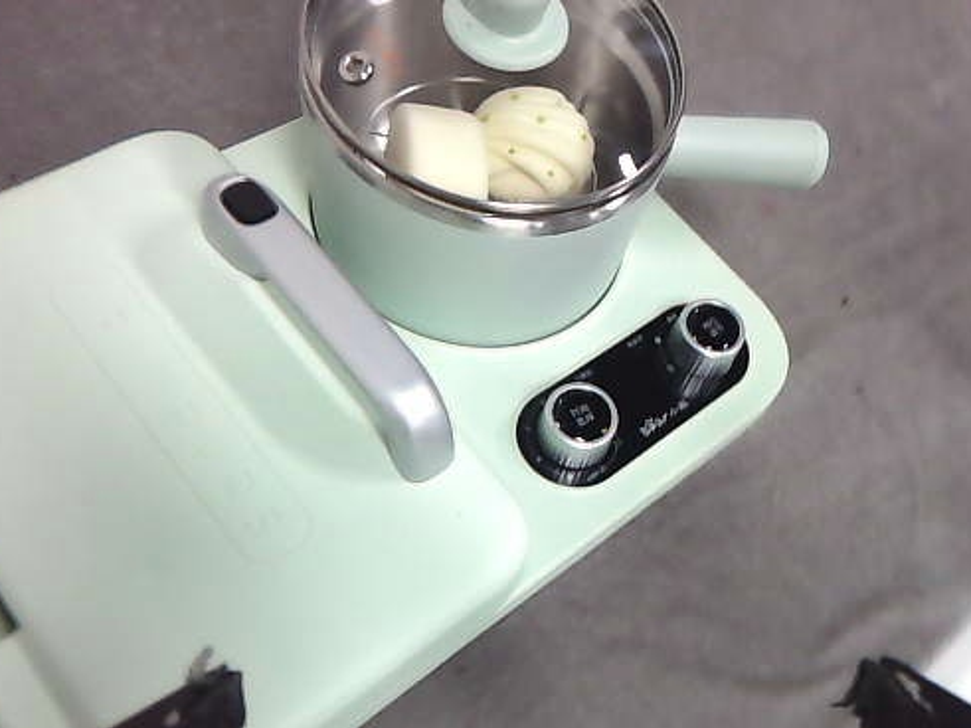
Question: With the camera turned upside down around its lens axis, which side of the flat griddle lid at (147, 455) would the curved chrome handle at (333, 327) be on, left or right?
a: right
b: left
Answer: b

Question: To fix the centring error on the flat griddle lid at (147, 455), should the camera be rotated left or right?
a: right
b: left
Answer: b

